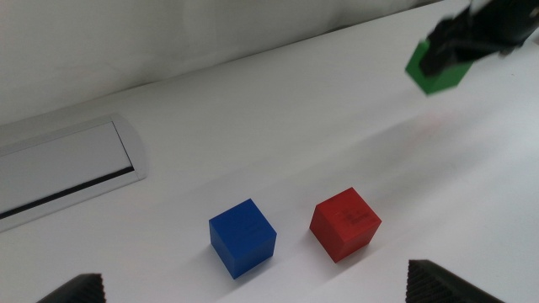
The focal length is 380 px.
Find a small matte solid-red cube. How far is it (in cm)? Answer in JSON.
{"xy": [345, 223], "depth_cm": 37.1}
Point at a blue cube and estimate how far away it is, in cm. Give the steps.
Location: (242, 231)
Edges: (226, 210), (259, 263)
Apparent size = sqrt((259 - 226)^2 + (263 - 210)^2) = 62 px
Real size ≈ 6.5 cm
Depth = focal length * real size / apparent size = 380 * 6.5 / 62 = 39.8 cm
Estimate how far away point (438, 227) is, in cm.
42.3
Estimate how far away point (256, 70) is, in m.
0.587
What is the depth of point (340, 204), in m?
0.383
